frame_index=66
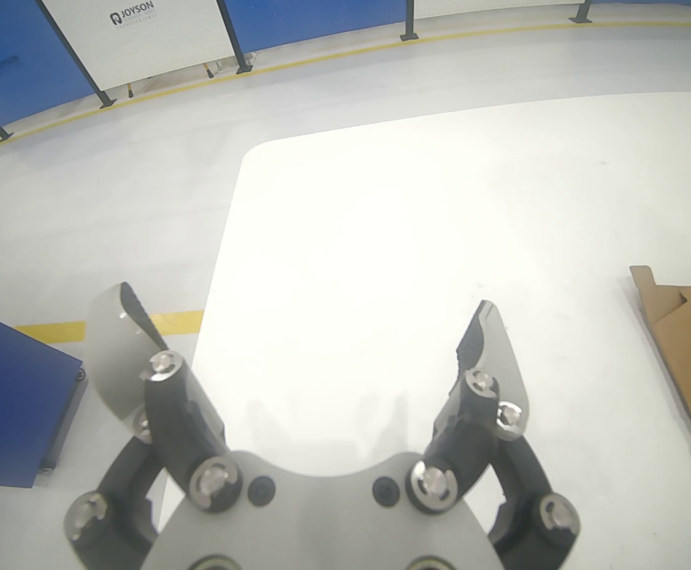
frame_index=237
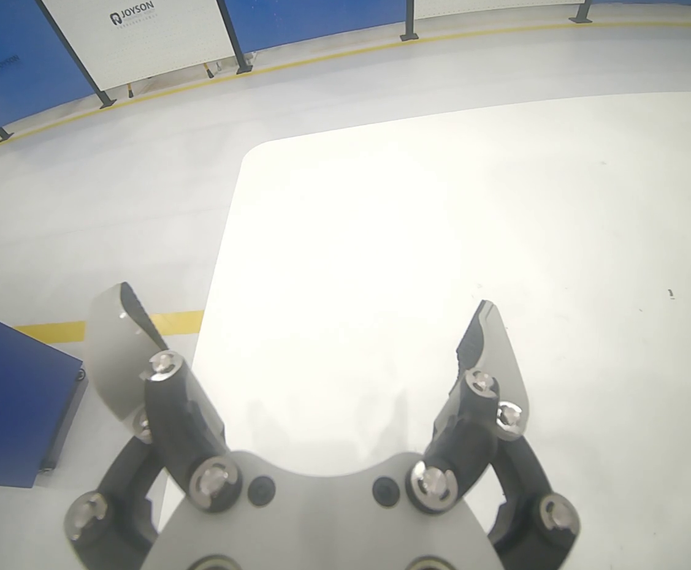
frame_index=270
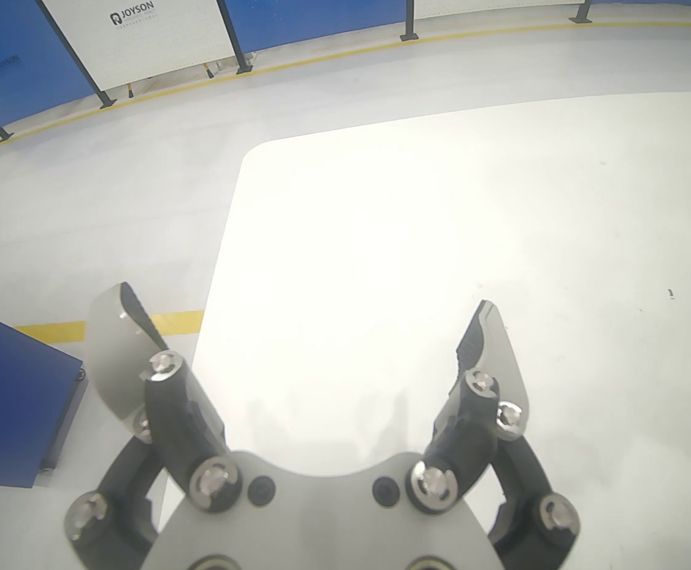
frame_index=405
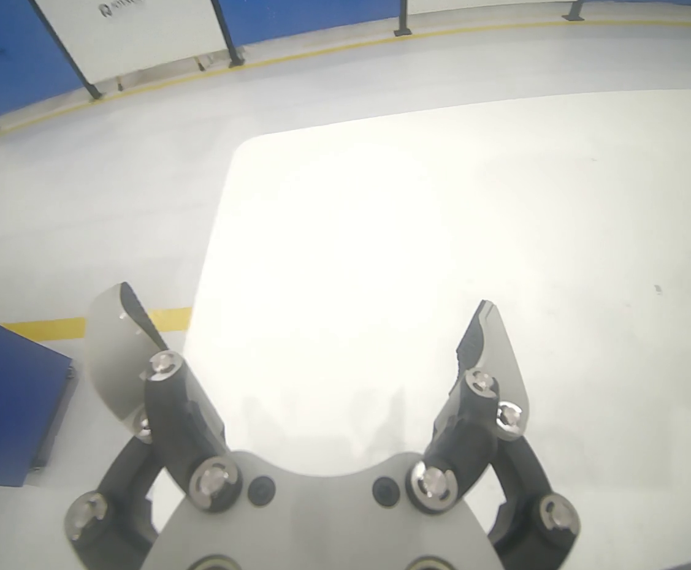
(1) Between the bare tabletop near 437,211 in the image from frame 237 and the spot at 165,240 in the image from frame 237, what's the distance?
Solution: 1541 millimetres
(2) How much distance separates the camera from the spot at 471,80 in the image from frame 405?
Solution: 1988 millimetres
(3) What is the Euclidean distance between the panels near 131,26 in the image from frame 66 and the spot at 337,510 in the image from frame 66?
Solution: 3935 millimetres
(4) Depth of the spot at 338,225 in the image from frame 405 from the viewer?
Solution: 375 millimetres
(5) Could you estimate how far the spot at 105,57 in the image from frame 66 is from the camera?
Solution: 2632 millimetres
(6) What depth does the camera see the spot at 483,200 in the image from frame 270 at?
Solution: 380 millimetres
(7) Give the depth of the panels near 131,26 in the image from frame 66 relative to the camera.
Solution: 2430 millimetres
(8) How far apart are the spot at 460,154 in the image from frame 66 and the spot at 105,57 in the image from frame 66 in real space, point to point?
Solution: 3974 millimetres
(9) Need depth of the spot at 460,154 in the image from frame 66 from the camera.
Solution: 439 millimetres
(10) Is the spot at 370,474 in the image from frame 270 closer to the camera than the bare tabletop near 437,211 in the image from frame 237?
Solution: yes
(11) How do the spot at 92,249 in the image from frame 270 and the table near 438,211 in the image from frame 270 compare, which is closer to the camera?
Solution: the table near 438,211 in the image from frame 270
